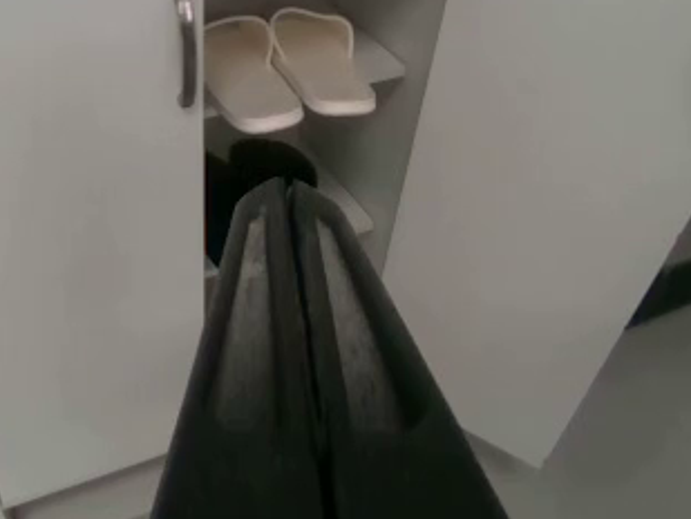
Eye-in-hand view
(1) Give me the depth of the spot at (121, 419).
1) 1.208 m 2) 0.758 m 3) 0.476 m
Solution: 2) 0.758 m
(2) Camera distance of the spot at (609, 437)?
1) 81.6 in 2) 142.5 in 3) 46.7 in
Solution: 3) 46.7 in
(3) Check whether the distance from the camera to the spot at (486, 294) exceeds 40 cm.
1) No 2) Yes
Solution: 2) Yes
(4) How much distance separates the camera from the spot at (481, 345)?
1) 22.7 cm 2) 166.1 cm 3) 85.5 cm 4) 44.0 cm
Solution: 3) 85.5 cm
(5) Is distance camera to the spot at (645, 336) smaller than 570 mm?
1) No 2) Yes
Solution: 1) No
